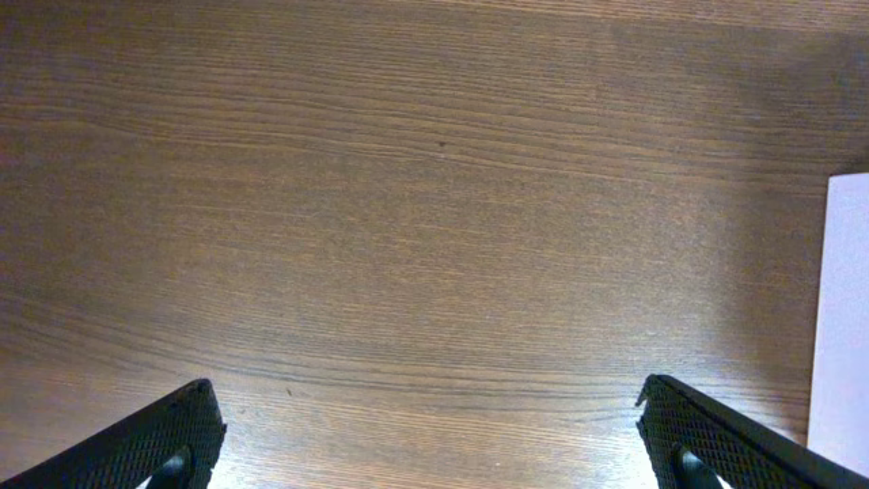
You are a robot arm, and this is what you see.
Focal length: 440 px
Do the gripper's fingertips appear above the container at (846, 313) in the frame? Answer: no
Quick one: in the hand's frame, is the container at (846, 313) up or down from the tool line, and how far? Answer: 9.6 centimetres down
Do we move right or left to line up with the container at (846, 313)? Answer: right
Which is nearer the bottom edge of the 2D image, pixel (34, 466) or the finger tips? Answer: pixel (34, 466)
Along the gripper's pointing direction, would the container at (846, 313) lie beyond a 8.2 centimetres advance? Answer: yes
